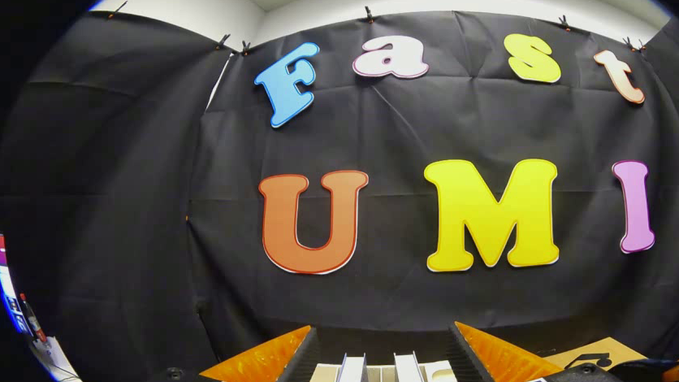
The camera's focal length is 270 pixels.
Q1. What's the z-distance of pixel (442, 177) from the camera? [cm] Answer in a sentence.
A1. The camera is separated from pixel (442, 177) by 54.0 cm.

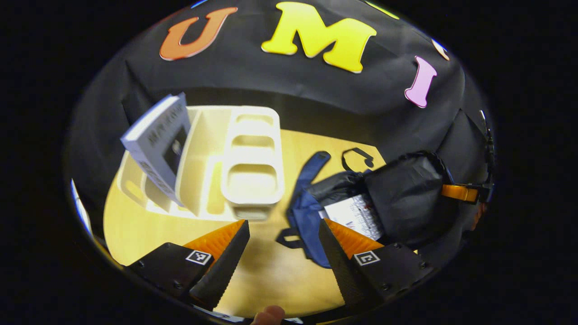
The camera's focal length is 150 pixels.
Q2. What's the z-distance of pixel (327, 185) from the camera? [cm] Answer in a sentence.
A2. The camera is separated from pixel (327, 185) by 35.4 cm.

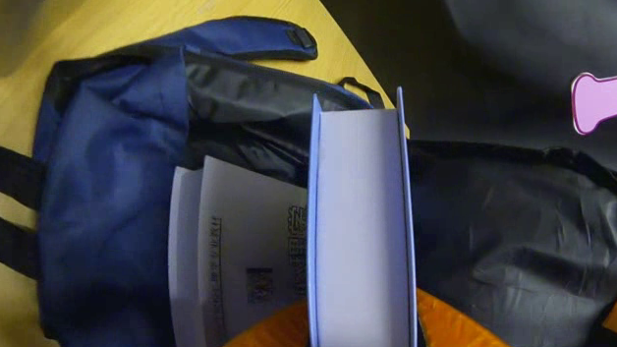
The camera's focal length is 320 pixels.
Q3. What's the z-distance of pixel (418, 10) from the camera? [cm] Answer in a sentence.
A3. The camera is separated from pixel (418, 10) by 37.6 cm.

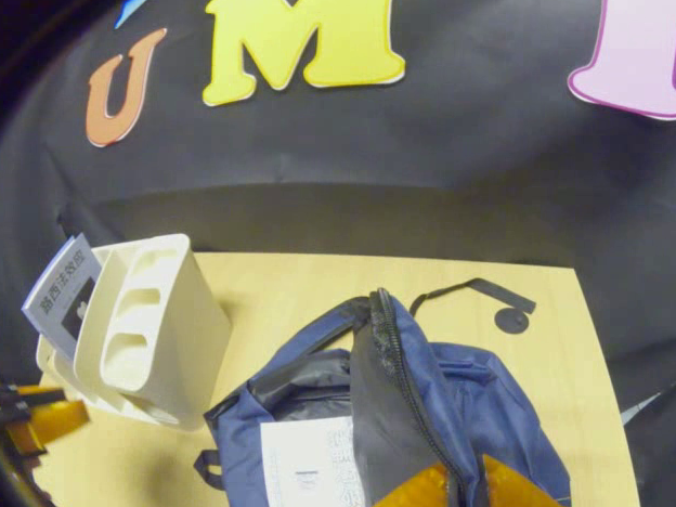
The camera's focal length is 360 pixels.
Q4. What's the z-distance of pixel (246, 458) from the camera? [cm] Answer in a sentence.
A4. The camera is separated from pixel (246, 458) by 36.7 cm.

